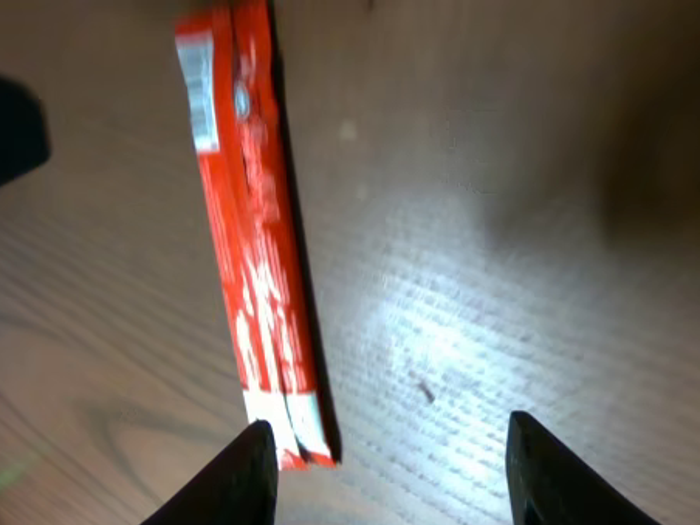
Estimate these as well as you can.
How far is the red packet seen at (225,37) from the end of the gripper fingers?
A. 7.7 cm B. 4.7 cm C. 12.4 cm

C

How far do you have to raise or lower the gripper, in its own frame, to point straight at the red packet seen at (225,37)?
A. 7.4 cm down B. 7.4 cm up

B

